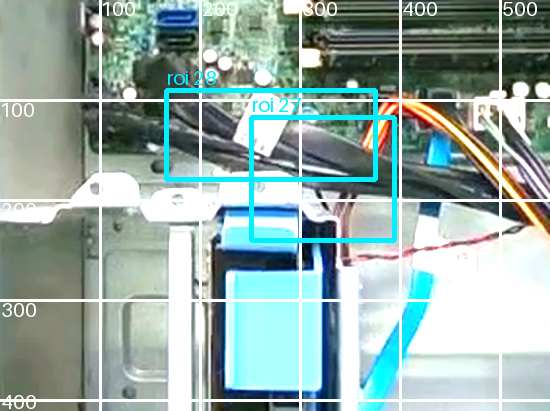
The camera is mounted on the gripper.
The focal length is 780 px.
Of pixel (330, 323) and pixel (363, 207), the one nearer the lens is pixel (330, 323).
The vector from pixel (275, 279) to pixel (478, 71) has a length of 6.6 in.
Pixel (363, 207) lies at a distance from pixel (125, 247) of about 4.0 in.
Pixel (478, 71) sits 11.9 in from the camera.
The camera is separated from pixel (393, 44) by 11.8 in.
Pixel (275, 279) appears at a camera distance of 6.8 in.
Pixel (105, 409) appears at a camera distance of 13.0 in.
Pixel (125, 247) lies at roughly 12.9 in from the camera.
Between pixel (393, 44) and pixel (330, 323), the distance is 6.0 in.
